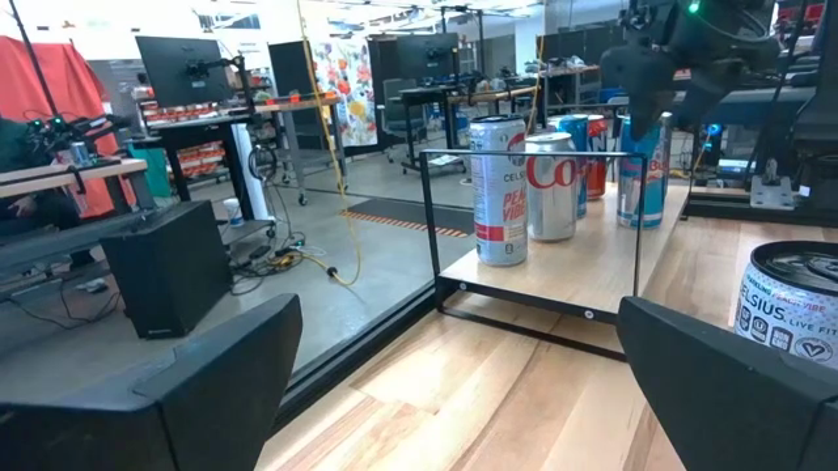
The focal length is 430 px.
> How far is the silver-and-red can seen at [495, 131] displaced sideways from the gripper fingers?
right 6.3 cm
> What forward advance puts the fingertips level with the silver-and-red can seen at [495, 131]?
approximately 34.8 cm
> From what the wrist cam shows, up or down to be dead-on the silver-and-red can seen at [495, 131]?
up
